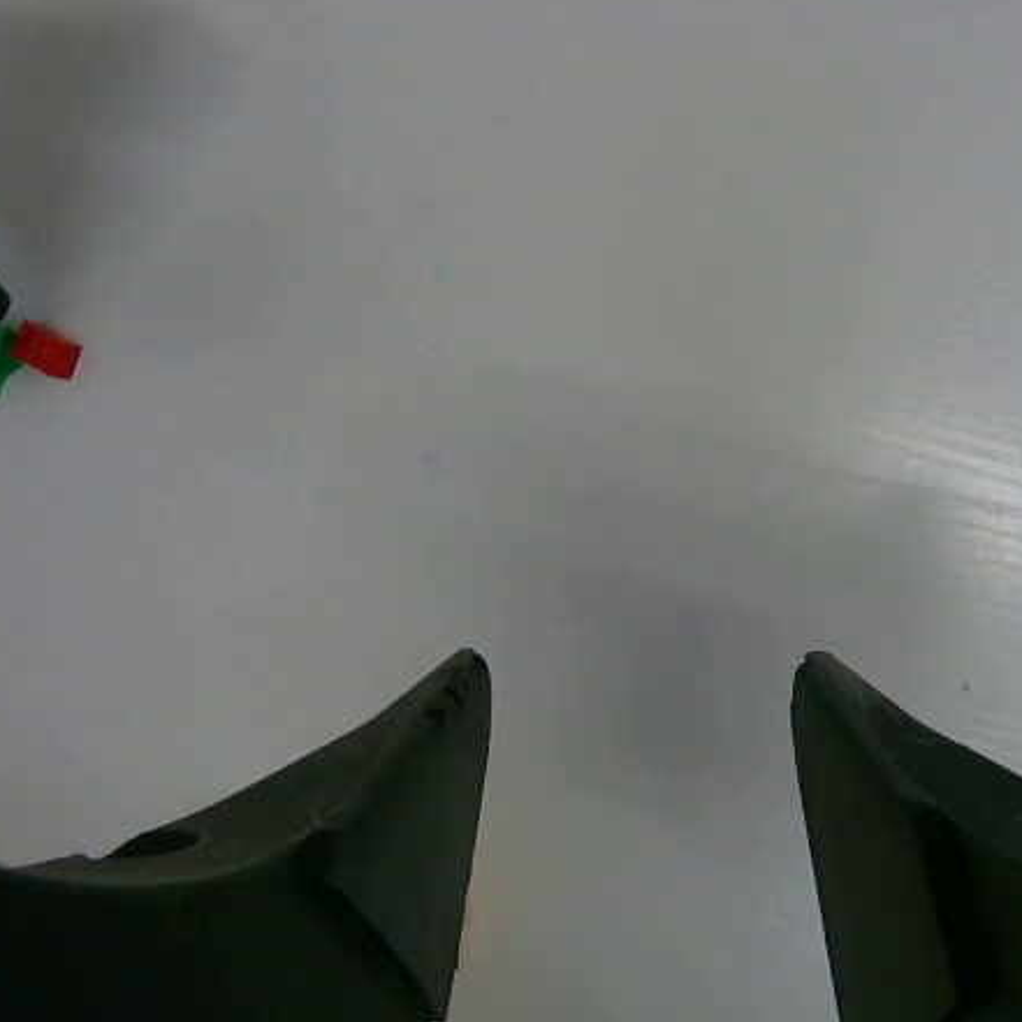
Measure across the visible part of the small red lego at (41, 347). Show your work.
Real size ~ 2.6 cm
Edge pixels: (18, 336), (76, 365)
Apparent size = sqrt((76 - 18)**2 + (365 - 336)**2) = 65 px
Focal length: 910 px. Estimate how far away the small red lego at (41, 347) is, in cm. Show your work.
Distance from the camera = focal length * real size / apparent size = 910 * 2.6 / 65 = 36.4 cm
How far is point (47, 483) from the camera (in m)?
0.374
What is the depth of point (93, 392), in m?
0.368
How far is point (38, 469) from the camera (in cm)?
37.6
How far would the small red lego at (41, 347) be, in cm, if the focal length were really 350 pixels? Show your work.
Distance from the camera = focal length * real size / apparent size = 350 * 2.6 / 65 = 14.0 cm
